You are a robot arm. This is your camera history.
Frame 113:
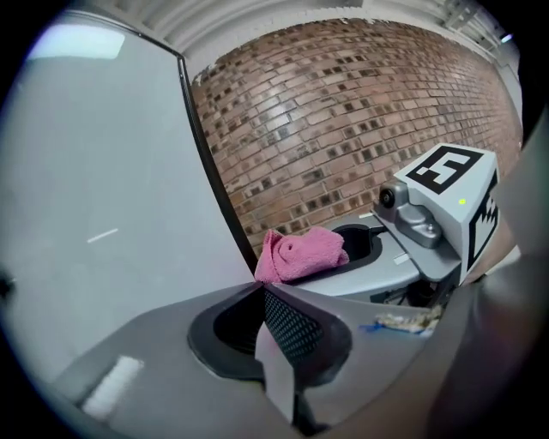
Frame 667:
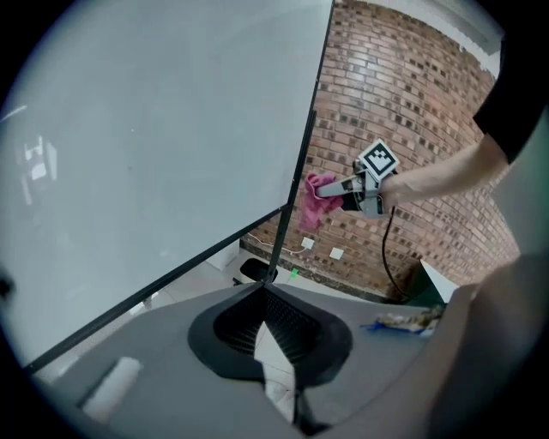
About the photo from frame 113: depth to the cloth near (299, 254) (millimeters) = 88
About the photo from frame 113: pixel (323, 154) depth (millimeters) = 525
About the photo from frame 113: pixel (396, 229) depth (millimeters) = 91
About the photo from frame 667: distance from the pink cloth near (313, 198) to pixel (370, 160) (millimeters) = 155
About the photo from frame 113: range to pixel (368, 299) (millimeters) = 66
